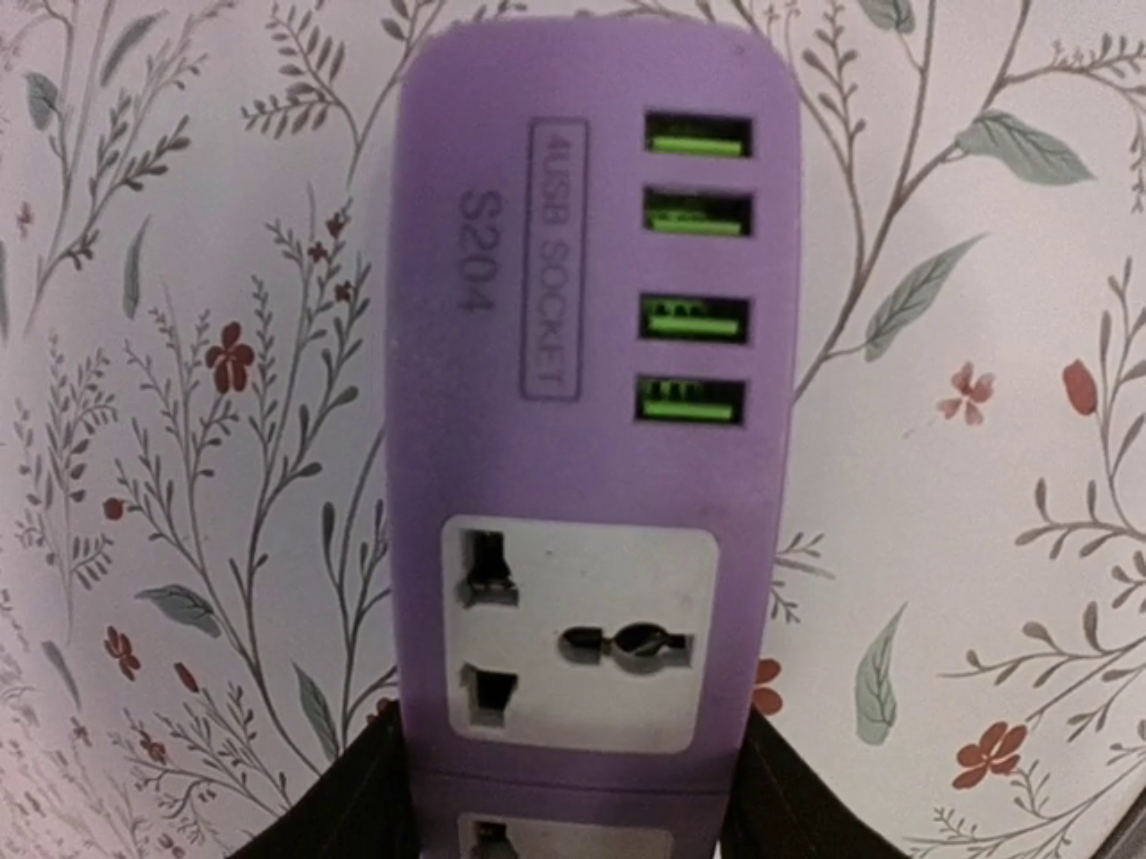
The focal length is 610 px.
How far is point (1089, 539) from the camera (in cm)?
8.8
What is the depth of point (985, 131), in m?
0.082
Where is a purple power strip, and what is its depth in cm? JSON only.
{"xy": [514, 371], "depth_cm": 6.7}
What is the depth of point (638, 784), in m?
0.075
